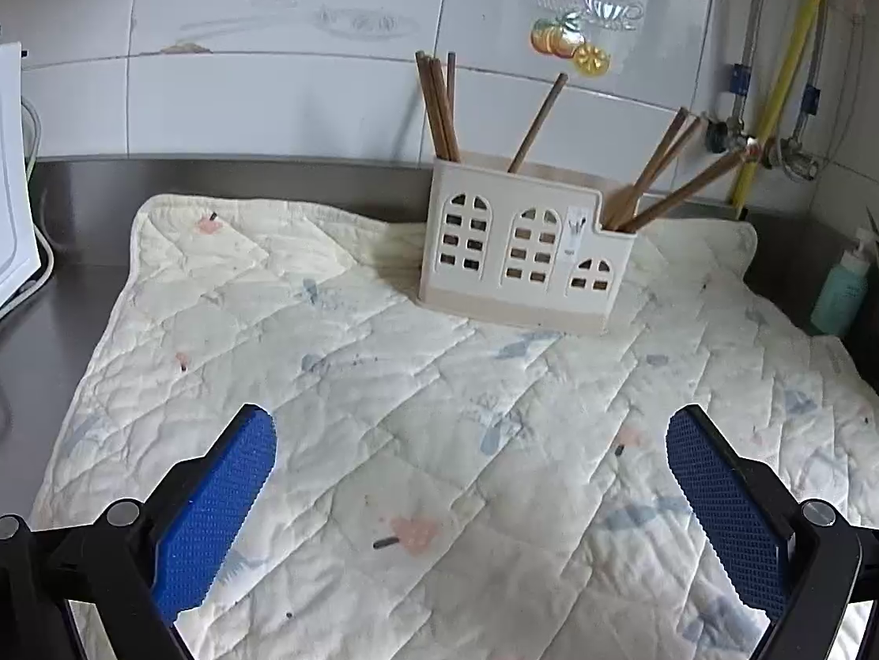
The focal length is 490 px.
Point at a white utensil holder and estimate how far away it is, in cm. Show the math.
Position in the image: (521, 250)
Endpoints: (427, 232), (624, 270)
Size in pixels = √((624 - 427)² + (270 - 232)²) = 201 px
Physical size ≈ 18.7 cm
Distance from the camera = focal length · physical size / size in pixels = 490 · 18.7 / 201 = 45.6 cm
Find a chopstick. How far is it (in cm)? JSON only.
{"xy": [727, 161], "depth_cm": 35.4}
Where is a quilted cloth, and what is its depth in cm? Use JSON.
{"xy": [473, 582], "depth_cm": 21.5}
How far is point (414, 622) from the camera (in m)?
0.189
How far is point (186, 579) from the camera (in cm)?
6.1
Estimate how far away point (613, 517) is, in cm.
26.4
